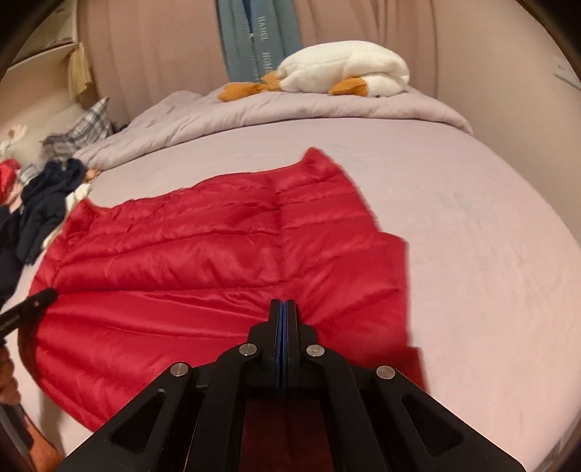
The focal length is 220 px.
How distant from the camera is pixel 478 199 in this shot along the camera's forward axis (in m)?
0.254

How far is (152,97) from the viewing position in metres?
1.026

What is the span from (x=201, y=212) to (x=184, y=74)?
1465 mm

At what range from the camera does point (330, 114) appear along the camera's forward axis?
573 mm

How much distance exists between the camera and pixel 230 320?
127 millimetres

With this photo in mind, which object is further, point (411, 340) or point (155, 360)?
point (411, 340)

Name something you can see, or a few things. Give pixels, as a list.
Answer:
- bed [490, 254]

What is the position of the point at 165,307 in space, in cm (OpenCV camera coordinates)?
(-8.5, 3.9, 13.3)

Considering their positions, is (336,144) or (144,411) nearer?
(144,411)

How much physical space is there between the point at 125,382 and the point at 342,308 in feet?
0.520

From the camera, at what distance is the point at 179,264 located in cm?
13.9

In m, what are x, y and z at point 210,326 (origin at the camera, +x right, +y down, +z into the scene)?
(-0.048, 0.047, 0.125)

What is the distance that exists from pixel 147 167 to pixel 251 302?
61.4 centimetres

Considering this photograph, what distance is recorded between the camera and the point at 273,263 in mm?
140

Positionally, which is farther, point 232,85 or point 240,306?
point 232,85

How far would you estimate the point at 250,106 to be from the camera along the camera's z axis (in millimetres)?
578

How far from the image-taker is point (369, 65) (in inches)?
19.97

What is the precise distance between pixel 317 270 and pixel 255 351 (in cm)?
7.0
